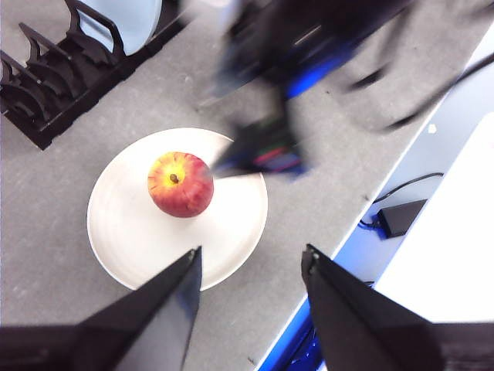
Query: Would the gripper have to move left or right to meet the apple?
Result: left
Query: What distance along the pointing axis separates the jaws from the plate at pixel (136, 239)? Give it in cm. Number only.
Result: 23.3
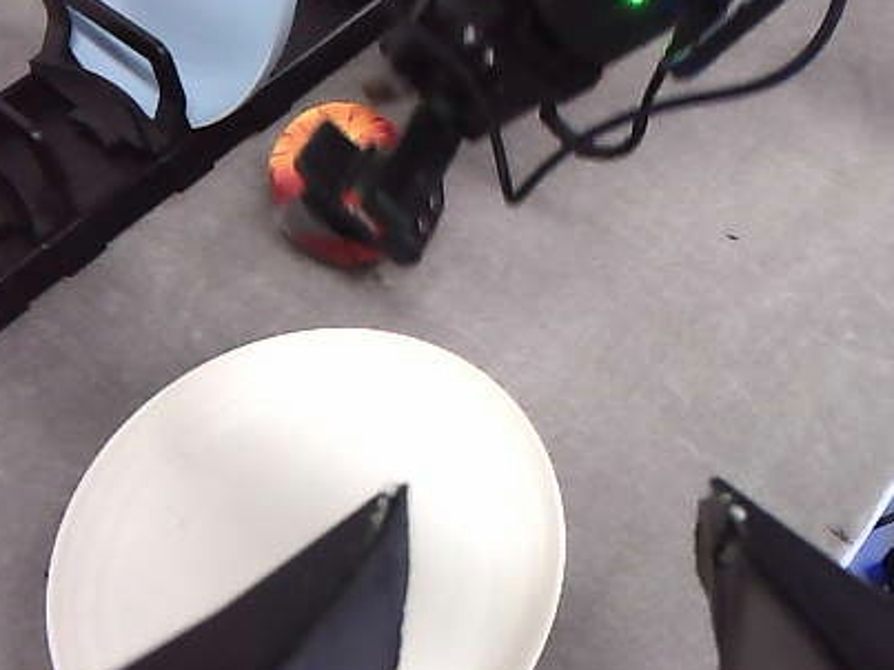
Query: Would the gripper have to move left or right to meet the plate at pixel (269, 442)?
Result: left
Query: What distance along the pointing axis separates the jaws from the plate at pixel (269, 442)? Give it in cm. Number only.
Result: 28.0
